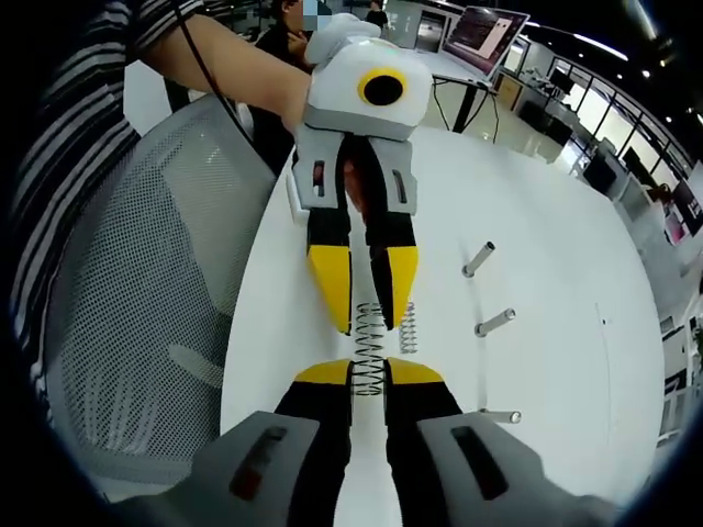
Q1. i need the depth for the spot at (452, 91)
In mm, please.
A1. 2922 millimeters.

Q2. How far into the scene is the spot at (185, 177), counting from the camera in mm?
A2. 184 millimeters.

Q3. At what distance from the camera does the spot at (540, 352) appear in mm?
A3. 210 millimeters.

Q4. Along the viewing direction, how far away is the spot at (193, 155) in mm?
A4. 190 millimeters.

